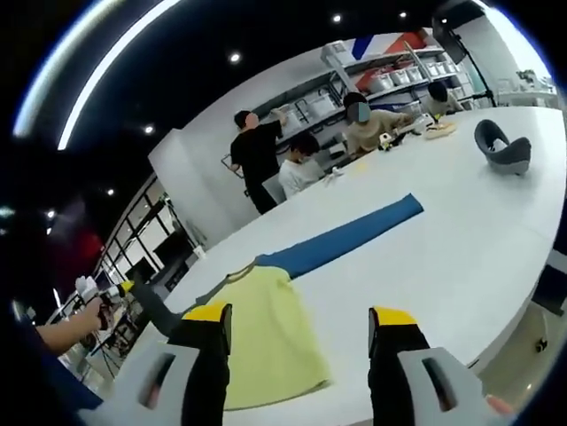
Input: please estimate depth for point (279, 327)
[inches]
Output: It's 10.0 inches away.
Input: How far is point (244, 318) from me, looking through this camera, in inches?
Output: 11.8 inches, roughly.
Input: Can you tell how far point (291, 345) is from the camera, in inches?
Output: I'd estimate 8.4 inches.
